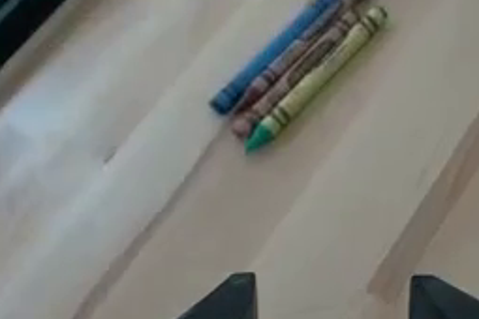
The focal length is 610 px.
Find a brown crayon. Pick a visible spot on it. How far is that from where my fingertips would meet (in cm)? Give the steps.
Where the fingertips would meet: pixel (336, 302), depth: about 11.0 cm
Brown crayon: pixel (247, 117), depth: about 26.8 cm
Forward = object depth - fingertip depth = 26.8 - 11.0 = 15.8 cm
Right of the fingertips: about -2.4 cm
Down from the fingertips: about -5.4 cm
Straight-line distance = sqrt(forward^2 + right^2 + down^2) = sqrt(15.8^2 + (-2.4)^2 + (-5.4)^2) = 16.9 cm
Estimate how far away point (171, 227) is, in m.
0.259
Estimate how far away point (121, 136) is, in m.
0.286
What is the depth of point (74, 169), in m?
0.284
